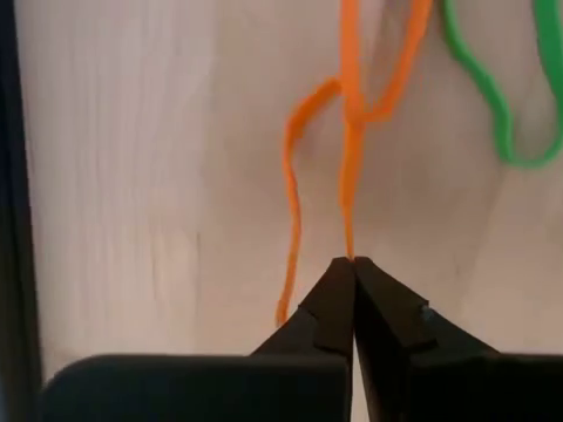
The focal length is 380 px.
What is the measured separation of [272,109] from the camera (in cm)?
11.9

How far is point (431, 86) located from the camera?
4.20 inches

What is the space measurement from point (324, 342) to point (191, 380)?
2.9cm

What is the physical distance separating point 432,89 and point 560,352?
0.334ft

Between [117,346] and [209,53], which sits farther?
[117,346]

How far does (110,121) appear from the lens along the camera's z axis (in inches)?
5.19

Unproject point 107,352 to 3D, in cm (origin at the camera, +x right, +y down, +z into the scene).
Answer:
(-7.2, 5.9, 16.4)

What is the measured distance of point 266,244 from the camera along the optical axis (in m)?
0.133

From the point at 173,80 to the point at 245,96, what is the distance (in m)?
0.024

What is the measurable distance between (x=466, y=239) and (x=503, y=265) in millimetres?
16

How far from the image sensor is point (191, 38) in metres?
0.118

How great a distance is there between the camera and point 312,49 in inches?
4.37

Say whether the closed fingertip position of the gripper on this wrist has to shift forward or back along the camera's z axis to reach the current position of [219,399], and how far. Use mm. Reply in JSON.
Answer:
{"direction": "back", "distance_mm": 72}

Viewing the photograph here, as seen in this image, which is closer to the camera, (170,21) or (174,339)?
(170,21)

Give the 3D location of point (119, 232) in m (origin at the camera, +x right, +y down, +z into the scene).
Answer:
(-0.059, 0.008, 0.145)

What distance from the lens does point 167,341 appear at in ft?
0.511

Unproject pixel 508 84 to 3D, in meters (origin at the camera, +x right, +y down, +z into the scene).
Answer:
(0.065, -0.036, 0.102)

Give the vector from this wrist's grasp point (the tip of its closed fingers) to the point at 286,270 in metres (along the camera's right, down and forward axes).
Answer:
(-0.019, 0.001, 0.027)

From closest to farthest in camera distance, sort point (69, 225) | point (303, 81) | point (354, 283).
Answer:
point (354, 283), point (303, 81), point (69, 225)

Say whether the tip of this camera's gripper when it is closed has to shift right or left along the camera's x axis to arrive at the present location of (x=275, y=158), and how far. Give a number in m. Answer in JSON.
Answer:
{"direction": "left", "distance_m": 0.023}

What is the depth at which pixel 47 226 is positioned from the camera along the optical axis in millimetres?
150

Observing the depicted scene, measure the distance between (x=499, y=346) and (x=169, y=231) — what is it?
12.4 cm

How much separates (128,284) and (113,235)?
20 millimetres

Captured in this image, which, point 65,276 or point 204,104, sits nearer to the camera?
point 204,104

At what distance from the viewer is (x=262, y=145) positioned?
0.123 m

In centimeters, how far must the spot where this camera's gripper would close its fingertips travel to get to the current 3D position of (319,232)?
2.5

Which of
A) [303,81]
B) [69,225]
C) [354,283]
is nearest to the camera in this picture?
[354,283]
